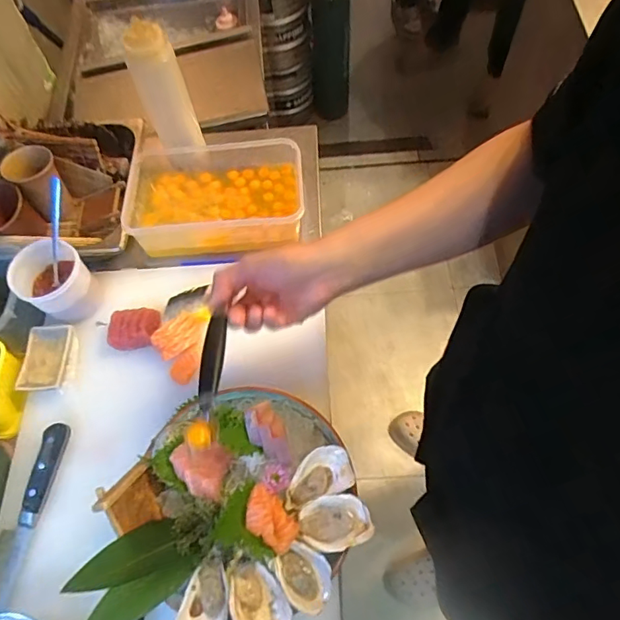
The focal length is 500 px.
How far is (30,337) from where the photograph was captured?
65.5 centimetres

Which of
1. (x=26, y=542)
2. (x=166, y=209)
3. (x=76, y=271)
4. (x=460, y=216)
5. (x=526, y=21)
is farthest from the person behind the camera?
(x=526, y=21)

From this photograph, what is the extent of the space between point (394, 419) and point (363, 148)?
104.6 centimetres

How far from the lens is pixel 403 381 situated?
63.87 inches

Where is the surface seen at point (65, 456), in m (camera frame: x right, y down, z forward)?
(-0.304, 0.182, 0.616)

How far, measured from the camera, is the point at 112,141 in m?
0.823

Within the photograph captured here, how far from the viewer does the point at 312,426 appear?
0.554m

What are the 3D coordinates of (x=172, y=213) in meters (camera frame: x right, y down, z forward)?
(-0.203, -0.143, 0.734)

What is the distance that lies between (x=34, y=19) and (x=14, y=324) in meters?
0.940

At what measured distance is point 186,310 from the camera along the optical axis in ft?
2.174

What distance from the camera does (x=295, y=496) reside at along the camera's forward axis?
508mm

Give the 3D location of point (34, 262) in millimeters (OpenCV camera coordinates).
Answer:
(-376, -64, 674)

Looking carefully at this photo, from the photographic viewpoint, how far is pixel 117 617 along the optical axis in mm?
403

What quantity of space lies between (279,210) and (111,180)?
267 mm

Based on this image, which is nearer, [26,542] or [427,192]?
[427,192]

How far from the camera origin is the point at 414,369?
1.620 m

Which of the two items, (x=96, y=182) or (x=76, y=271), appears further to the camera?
(x=96, y=182)

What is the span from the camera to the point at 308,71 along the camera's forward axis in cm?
188.7

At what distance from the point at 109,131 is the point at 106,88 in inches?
13.58

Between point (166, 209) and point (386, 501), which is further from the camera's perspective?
point (386, 501)

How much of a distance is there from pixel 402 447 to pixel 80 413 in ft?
3.323

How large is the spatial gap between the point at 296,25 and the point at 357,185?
0.581 m

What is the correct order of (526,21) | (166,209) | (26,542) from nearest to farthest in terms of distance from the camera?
1. (26,542)
2. (166,209)
3. (526,21)
